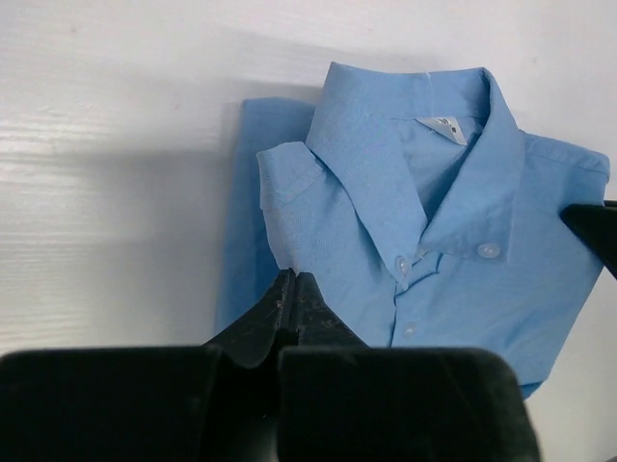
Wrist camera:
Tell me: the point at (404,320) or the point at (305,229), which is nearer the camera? the point at (305,229)
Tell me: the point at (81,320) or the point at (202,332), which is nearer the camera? the point at (81,320)
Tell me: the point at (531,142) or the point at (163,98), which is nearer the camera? the point at (163,98)
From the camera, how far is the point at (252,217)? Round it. 24 cm
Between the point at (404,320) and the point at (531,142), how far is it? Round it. 15 cm
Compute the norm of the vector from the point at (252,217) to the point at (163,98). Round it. 8 cm
